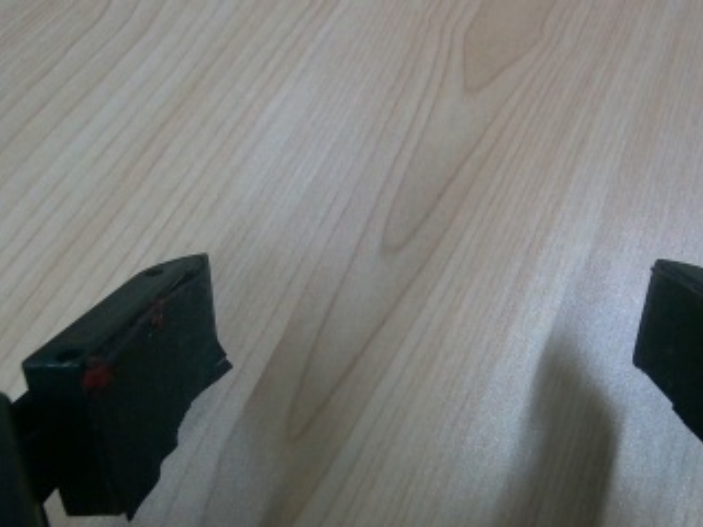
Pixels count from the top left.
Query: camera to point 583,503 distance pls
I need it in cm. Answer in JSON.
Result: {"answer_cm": 9.6}
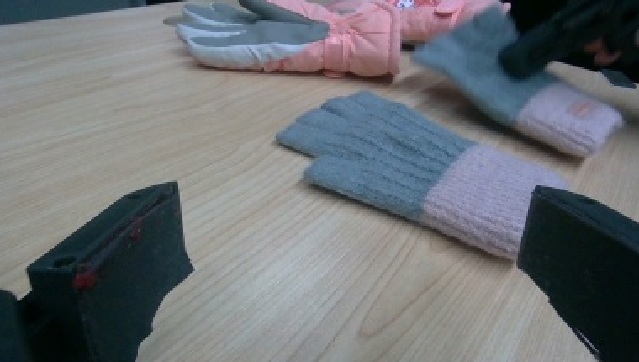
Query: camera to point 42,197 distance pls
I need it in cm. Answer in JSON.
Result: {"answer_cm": 18.0}
